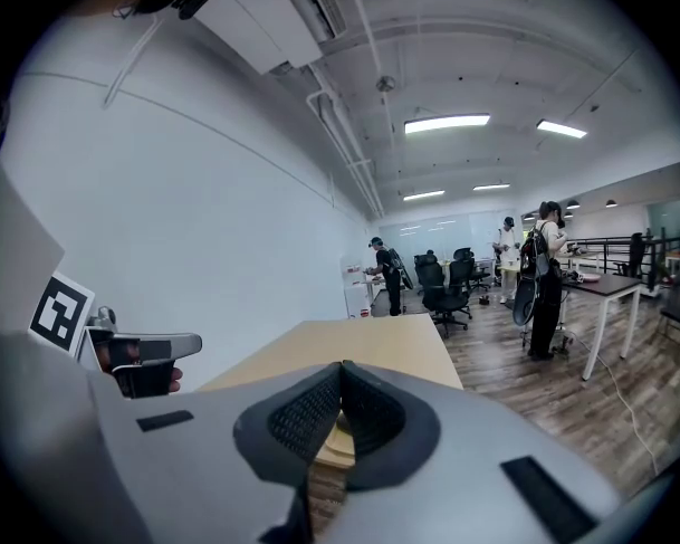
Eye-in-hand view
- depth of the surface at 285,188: 4 ft.
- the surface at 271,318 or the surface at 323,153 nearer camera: The surface at 271,318.
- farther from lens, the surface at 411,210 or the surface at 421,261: The surface at 411,210.
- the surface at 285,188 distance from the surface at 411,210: 14 ft.
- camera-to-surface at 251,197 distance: 3 ft.
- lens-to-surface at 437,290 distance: 7 ft.
